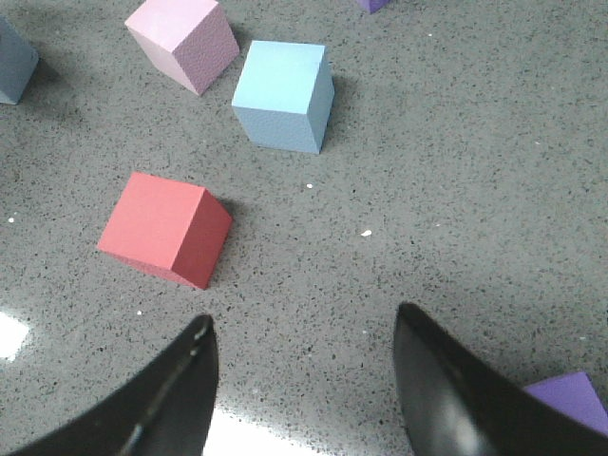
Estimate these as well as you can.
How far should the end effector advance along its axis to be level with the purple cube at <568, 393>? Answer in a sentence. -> The forward distance from the fingertips along the gripper's pointing direction to the purple cube at <568, 393> is 9.6 centimetres.
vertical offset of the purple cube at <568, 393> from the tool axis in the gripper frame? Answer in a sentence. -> In gripper coordinates, the vertical correction needed to align with the purple cube at <568, 393> is 9.7 centimetres down.
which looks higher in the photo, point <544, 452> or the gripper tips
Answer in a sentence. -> In the photo, the gripper tips appear higher than point <544, 452>.
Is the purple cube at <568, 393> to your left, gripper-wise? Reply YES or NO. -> NO
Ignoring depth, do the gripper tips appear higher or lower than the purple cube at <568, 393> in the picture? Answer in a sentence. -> In the picture, the gripper tips appear higher than the purple cube at <568, 393>.
